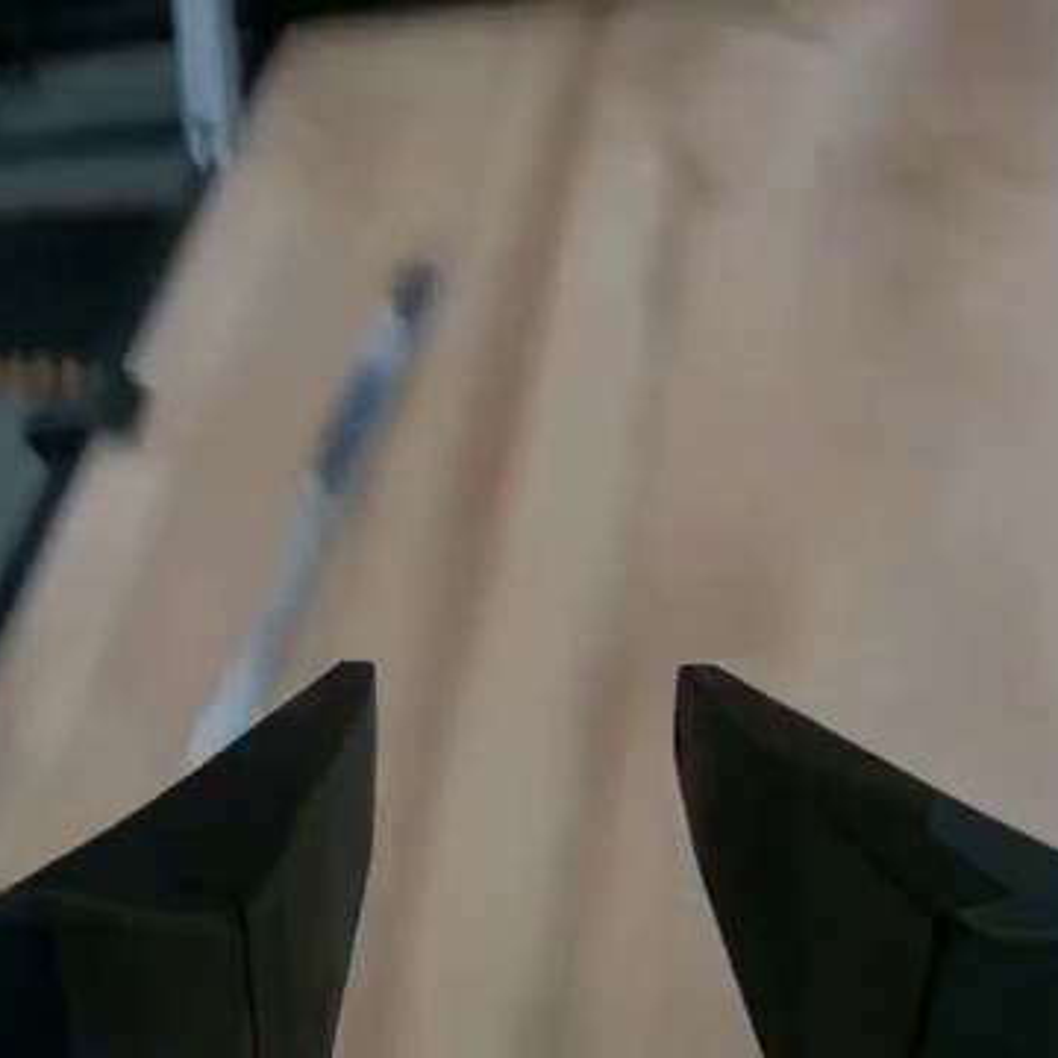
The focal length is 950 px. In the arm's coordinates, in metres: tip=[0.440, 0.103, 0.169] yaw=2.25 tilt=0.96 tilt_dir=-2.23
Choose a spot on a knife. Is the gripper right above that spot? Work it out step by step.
Knife: pixel (321, 504)
Spot straight below the gripper: (683, 937)
Error right in the picture: about -0.111 m
Error up in the picture: about 0.152 m
Picture right, in the arm's axes = (cos(yaw), sin(yaw)) = (cos(2.25), sin(2.25)) = (-0.628, 0.778)
Picture up, in the arm's axes = (-sin(yaw), cos(yaw)) = (-0.778, -0.628)
Move = error right * picture right + error up * picture up = -0.111 * (-0.628, 0.778) + 0.152 * (-0.778, -0.628) = (-0.049, -0.182) m
Goal = tip + move = (0.440, 0.103) + (-0.049, -0.182) = (0.391, -0.079) m
Length of the move = sqrt((-0.049)^2 + (-0.182)^2) = 0.188 m
Lined up (within 0.02 m)? 0.188 >= 0.02, so no
